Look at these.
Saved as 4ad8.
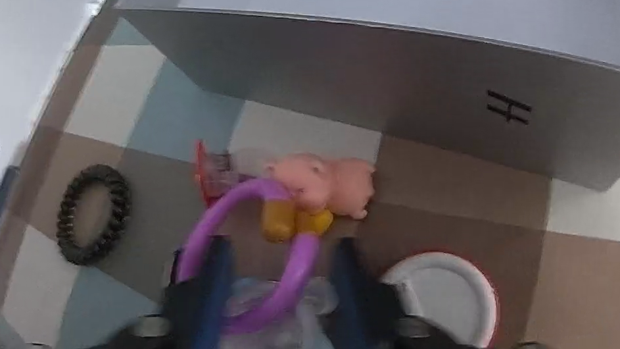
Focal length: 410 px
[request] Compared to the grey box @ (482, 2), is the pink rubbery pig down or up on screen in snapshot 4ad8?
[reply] down
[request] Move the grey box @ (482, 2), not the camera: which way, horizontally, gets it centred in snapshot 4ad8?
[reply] left
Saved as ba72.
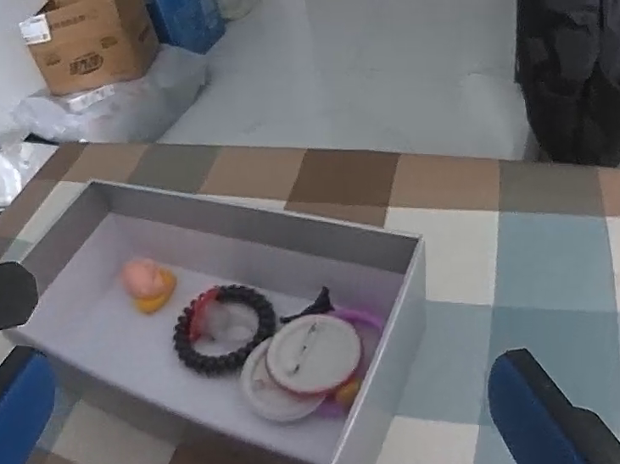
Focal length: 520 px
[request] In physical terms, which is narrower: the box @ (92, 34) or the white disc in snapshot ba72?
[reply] the white disc
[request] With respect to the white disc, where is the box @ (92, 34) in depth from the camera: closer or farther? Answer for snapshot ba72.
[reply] farther
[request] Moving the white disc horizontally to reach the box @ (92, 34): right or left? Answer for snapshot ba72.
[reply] left
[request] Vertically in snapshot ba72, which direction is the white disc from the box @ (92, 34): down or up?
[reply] down
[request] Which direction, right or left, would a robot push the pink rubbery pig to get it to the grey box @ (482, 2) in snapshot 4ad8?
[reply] right
